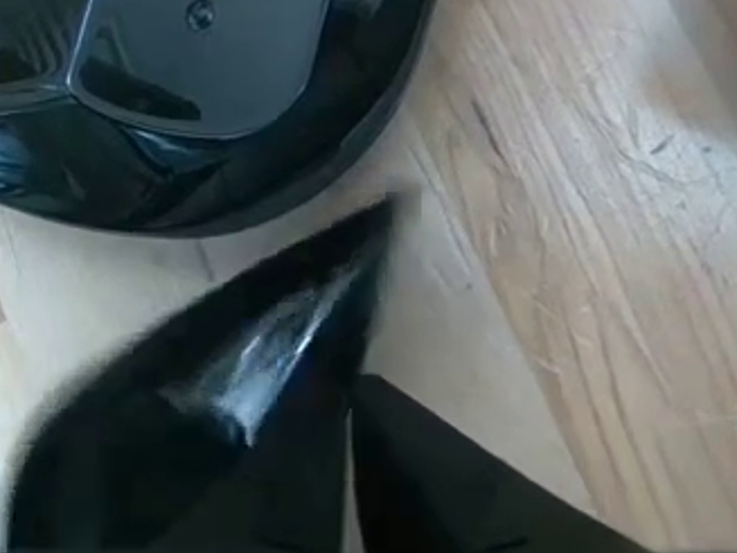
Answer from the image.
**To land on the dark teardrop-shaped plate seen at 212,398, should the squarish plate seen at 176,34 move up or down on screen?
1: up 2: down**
2

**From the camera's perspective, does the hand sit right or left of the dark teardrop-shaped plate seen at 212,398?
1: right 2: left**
1

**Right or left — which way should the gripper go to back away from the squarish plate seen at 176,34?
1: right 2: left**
1

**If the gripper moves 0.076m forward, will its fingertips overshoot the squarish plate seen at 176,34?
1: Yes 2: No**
1

